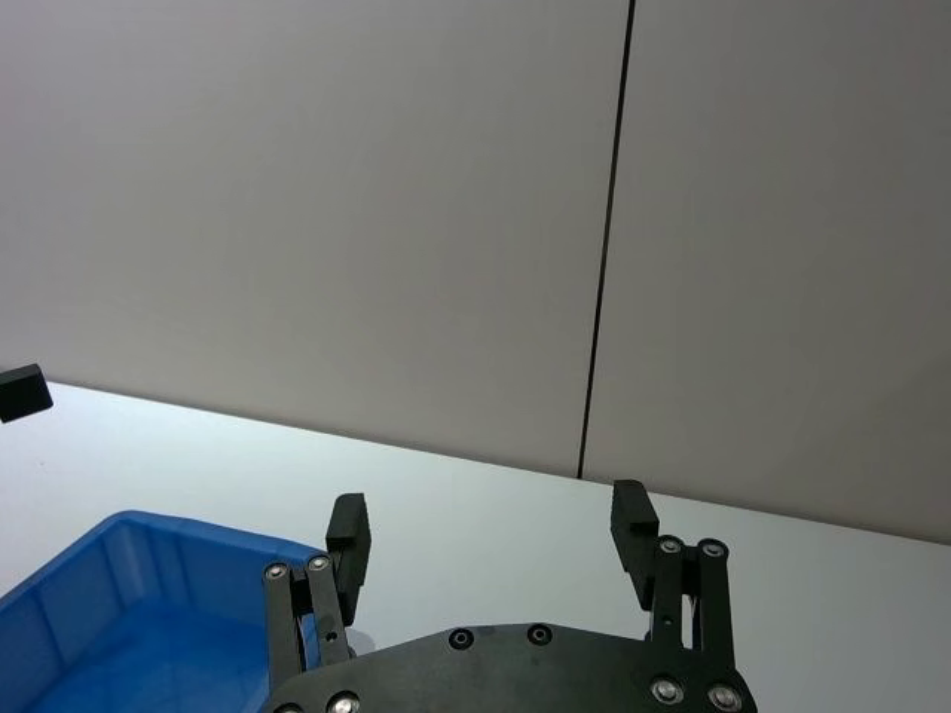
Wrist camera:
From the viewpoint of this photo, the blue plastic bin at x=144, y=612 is 403 millimeters away.
